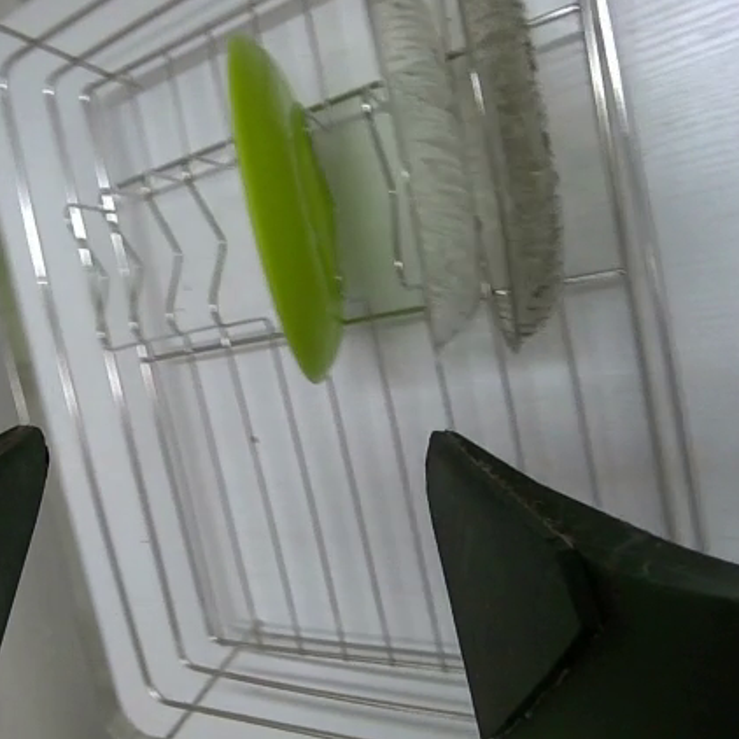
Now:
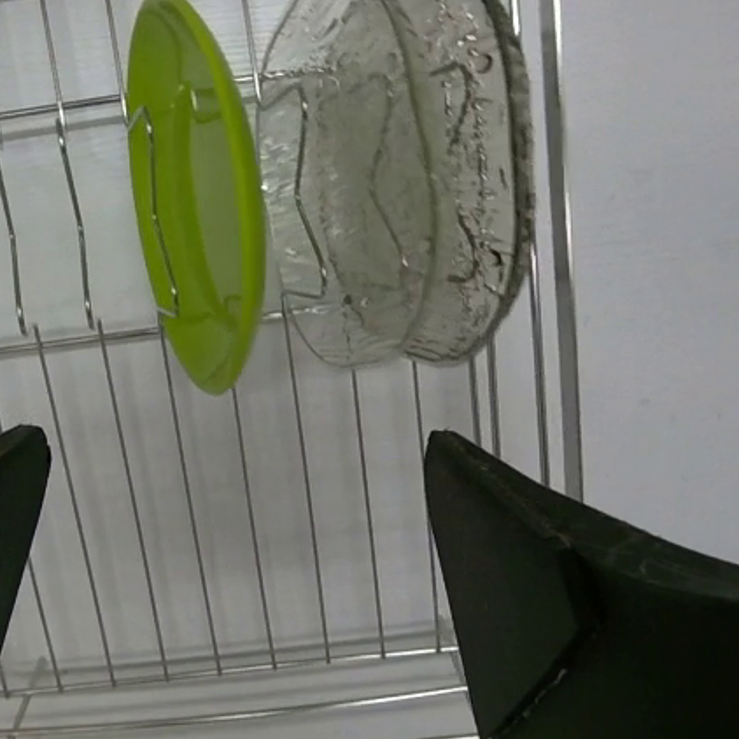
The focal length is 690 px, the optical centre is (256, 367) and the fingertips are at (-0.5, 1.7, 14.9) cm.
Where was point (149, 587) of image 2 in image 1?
[325, 571]
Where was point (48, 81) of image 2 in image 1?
[224, 123]
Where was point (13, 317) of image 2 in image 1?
[211, 320]
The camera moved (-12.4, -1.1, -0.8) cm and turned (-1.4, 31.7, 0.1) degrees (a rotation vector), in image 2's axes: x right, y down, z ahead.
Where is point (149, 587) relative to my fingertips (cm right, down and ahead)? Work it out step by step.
In image 1: (325, 571)
Lens distortion: small
With the camera's turn undone = (325, 571) rotated by (1.4, -31.7, -0.1) degrees = (-79, 573)
Disparity in x = -79 - 149 = -228 px
Pixels from centre = -79 - 256 = -335 px
Depth = (focal length * move right - pixels from centre * move ahead) / disparity = (690 * (-12.4) - (-335) * (-0.8)) / (-228) = (-8556 - 268) / (-228) = -8824 / (-228) = 38.7 cm
Right of the camera = (x - centre x) * depth / focal length = (149 - 256) * 38.7 / 690 = -6.0 cm
Down from the camera = (y - centre y) * depth / focal length = (587 - 367) * 38.7 / 690 = 12.3 cm
From the fingertips = (right, down, depth) - fingertips = (-6.0, 12.3, 38.7) - (-0.5, 1.7, 14.9) = (-5.5, 10.6, 23.8) cm
If I closed now, would that point be between the fingertips? no
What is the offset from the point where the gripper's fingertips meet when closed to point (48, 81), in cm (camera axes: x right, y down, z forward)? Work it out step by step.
In image 1: (224, 123)
Lens distortion: small
With the camera's turn undone = (224, 123) rotated by (1.4, -31.7, -0.1) degrees = (-219, 50)
Disparity in x = -219 - 48 = -267 px
Pixels from centre = -219 - 256 = -475 px
Depth = (focal length * move right - pixels from centre * move ahead) / disparity = (690 * (-12.4) - (-475) * (-0.8)) / (-267) = (-8556 - 380) / (-267) = -8936 / (-267) = 33.5 cm
Right of the camera ≈ -10.2 cm
Down from the camera ≈ -14.0 cm
From the fingertips = (right, down, depth) - fingertips = (-10.2, -14.0, 33.5) - (-0.5, 1.7, 14.9) = (-9.7, -15.7, 18.6) cm
If I closed now, would that point be between the fingertips? no
